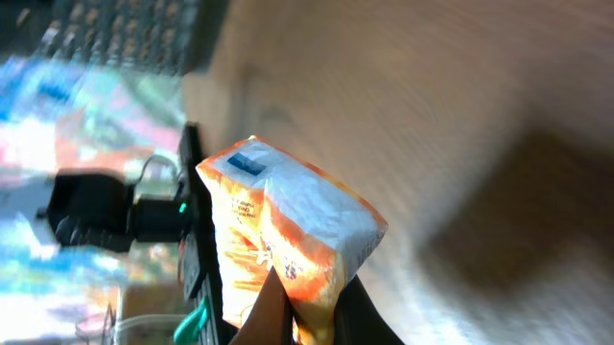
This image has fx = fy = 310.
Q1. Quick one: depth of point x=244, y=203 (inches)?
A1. 3.3 in

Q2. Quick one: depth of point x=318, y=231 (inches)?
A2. 2.7 in

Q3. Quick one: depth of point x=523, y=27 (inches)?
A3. 4.5 in

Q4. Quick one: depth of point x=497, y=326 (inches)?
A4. 4.3 in

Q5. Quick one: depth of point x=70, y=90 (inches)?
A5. 35.3 in

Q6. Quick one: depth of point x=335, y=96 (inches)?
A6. 8.2 in

